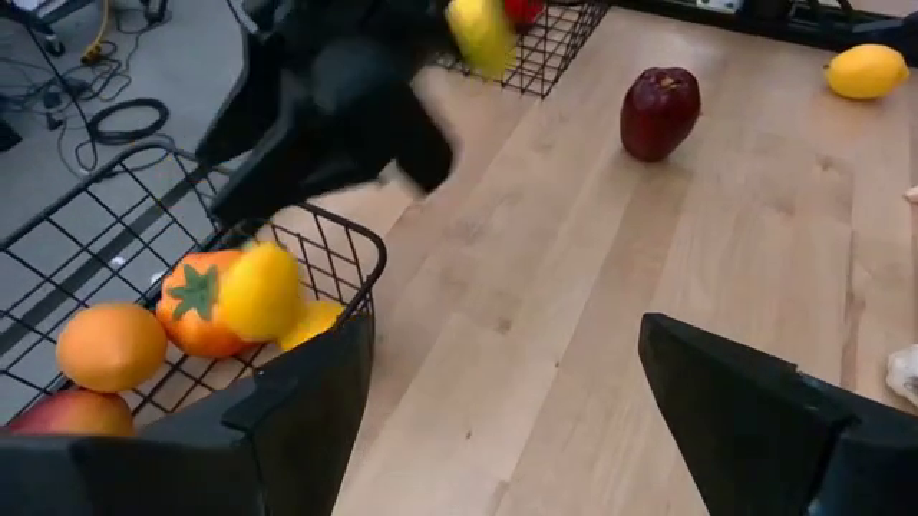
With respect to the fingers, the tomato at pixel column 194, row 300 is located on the left.
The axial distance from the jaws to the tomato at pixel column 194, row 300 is 20 centimeters.
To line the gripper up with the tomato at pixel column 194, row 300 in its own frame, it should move 20 centimeters left and 8 centimeters down.
